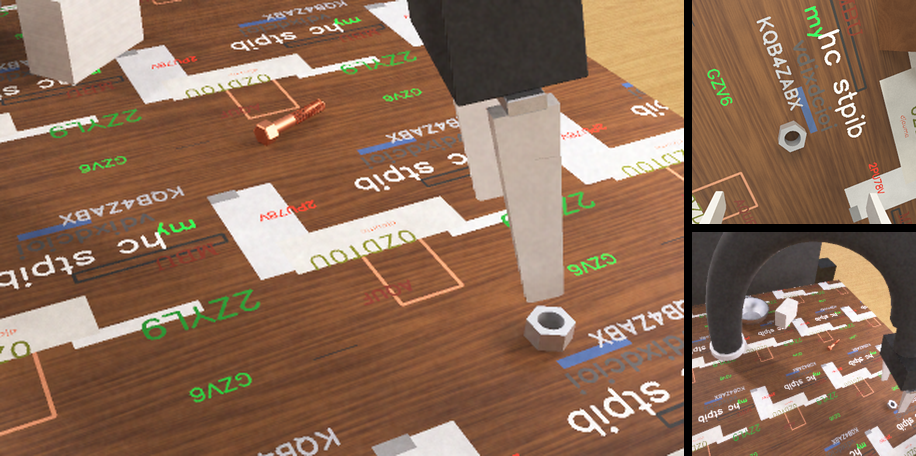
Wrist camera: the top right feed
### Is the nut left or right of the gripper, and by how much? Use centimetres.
Left by 0.2 centimetres.

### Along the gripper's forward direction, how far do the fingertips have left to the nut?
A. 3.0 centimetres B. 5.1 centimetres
B. 5.1 centimetres

